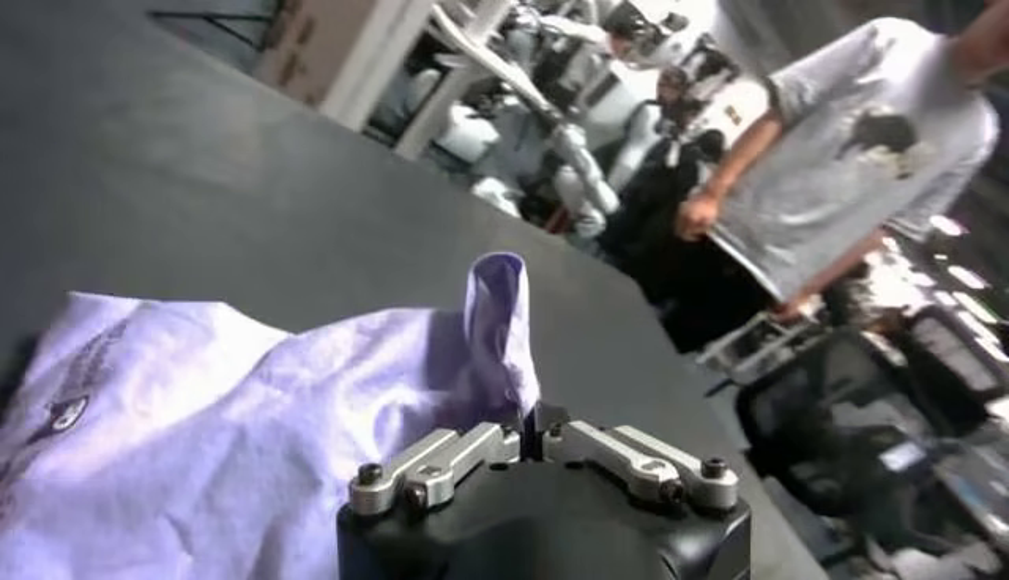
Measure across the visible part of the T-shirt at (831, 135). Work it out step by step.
Physical size ≈ 44.9 cm
Edges: (793, 63), (880, 224)
Size in pixels = √((880 - 793)² + (224 - 63)²) = 183 px
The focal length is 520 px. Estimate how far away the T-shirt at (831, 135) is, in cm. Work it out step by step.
Depth = focal length · physical size / size in pixels = 520 · 44.9 / 183 = 127.6 cm
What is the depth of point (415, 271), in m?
0.47
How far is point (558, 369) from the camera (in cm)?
53.3
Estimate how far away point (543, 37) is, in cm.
275.1
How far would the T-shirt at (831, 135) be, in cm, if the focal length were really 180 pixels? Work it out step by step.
Depth = focal length · physical size / size in pixels = 180 · 44.9 / 183 = 44.2 cm
